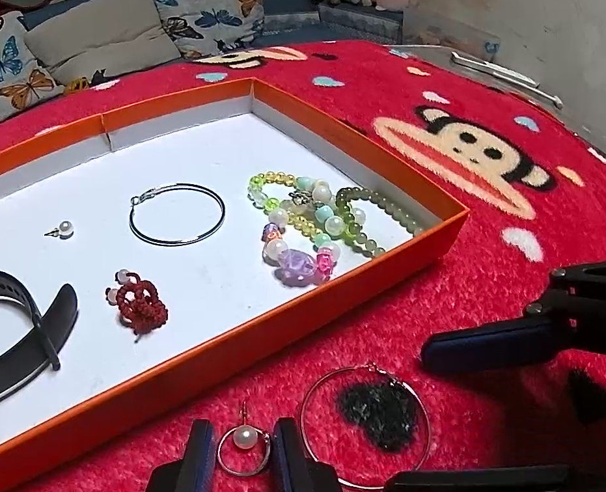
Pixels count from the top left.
* **pixel of the red plush monkey-print cloth:** (474,291)
* **the spot at (415,422) distance from lens:** 15.3 cm.
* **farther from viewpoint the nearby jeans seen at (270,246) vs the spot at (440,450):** Nearby jeans not visible.
